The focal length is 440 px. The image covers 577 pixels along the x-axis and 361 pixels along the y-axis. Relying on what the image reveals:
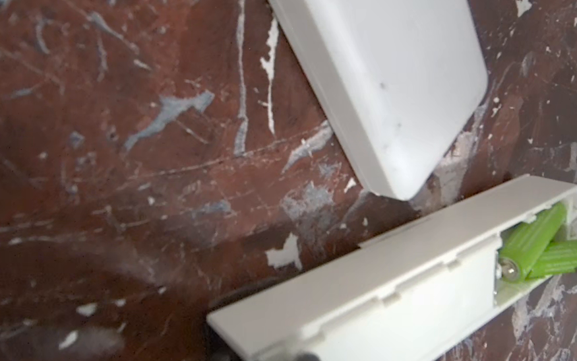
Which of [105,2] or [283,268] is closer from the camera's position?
[105,2]

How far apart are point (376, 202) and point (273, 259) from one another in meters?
0.040

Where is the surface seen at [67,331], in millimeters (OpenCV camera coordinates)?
(-44, 27, 89)

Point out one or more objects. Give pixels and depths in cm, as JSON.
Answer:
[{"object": "batteries", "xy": [536, 245], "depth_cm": 15.0}, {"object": "remote", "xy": [379, 304], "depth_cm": 11.3}]

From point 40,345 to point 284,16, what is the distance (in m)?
0.081

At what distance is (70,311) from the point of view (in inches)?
3.48

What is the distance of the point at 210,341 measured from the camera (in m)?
0.107

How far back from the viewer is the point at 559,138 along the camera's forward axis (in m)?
0.219

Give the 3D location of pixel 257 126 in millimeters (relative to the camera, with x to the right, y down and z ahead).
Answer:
(-8, -13, 108)

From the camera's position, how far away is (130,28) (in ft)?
0.276

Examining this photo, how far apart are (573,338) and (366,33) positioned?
245 millimetres

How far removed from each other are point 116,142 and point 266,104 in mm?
37

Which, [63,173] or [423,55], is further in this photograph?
[423,55]

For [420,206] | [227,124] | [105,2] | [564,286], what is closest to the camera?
[105,2]

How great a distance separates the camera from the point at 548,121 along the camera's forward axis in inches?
8.20

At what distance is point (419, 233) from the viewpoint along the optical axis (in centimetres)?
13.9

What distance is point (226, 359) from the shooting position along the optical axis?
9.5 centimetres

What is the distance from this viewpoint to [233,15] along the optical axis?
98mm
